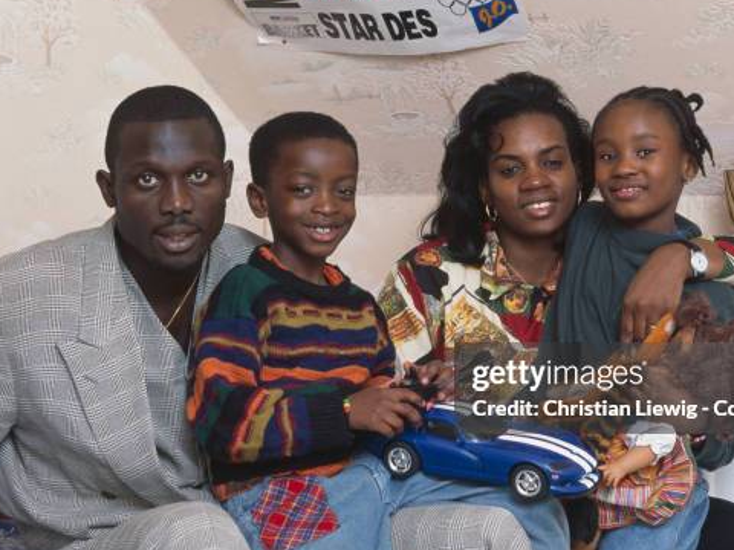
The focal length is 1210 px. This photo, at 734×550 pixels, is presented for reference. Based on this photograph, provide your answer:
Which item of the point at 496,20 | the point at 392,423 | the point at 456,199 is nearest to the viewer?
the point at 392,423

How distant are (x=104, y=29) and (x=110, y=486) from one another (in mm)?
1358

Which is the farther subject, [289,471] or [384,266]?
[384,266]

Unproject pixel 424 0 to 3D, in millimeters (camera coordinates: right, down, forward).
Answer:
(103, -491, 2162)

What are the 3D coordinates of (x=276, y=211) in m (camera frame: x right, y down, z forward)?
(-0.11, -0.08, 1.48)

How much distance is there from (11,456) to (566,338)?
0.71 metres

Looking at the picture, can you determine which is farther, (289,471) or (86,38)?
(86,38)

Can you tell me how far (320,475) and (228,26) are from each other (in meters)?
1.27

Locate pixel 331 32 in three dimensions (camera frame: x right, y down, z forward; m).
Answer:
(-0.07, -0.46, 2.31)

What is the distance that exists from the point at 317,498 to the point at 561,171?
576mm

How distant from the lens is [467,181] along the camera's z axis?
5.75ft

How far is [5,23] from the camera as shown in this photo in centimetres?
246

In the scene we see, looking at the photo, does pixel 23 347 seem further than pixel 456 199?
No

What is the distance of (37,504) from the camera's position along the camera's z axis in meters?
1.42

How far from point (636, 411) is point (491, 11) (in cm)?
97

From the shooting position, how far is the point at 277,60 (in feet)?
7.94

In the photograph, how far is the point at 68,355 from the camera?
54.2 inches

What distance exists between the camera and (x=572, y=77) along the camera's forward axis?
2219mm

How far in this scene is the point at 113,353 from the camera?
1395 mm

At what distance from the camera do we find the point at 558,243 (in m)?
1.68

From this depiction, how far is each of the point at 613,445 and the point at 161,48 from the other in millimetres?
1487

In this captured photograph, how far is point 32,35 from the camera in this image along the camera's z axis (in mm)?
2485

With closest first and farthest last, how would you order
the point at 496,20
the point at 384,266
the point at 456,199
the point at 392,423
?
1. the point at 392,423
2. the point at 456,199
3. the point at 496,20
4. the point at 384,266
